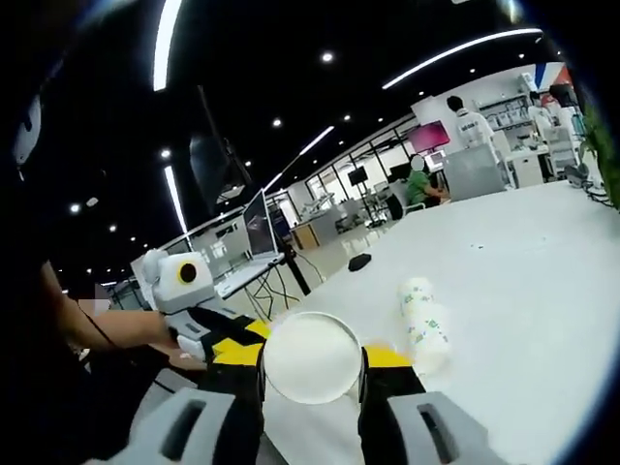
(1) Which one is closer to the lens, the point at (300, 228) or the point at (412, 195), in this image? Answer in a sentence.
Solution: The nearer to the camera, of the point at (300, 228) and the point at (412, 195), is the point at (412, 195).
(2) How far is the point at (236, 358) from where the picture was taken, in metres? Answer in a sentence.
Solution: Relative to the camera, the point at (236, 358) sits at a depth of 0.08m.
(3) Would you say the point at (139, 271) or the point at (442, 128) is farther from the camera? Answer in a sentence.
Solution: Depth comparison of the point at (139, 271) and the point at (442, 128): the farther is the point at (139, 271).
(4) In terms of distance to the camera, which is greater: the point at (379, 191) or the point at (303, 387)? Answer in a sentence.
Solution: In this photo, of the point at (379, 191) and the point at (303, 387), the more distant one is the point at (379, 191).
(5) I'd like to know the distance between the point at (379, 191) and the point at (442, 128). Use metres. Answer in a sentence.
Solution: The actual distance between the point at (379, 191) and the point at (442, 128) is close to 2.85m.
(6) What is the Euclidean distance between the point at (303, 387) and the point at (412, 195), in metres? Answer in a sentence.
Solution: The actual distance between the point at (303, 387) and the point at (412, 195) is close to 2.57m.
